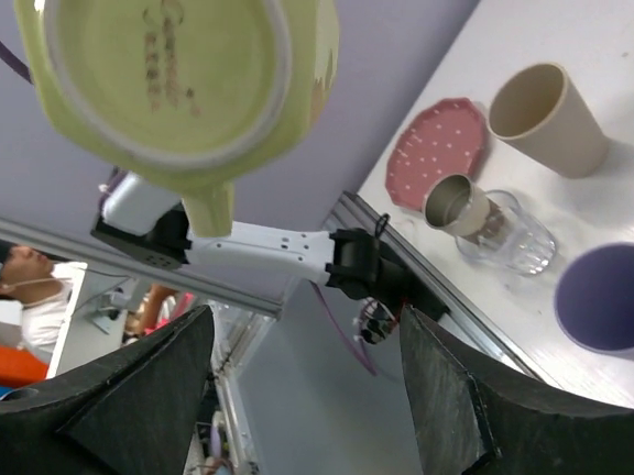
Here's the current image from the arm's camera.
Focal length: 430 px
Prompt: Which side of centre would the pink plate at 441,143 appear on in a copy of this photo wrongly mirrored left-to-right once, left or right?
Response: Left.

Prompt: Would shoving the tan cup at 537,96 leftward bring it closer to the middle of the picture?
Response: Yes.

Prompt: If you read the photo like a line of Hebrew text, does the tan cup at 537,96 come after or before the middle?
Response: Before.

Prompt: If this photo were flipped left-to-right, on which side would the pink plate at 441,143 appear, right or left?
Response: Left.

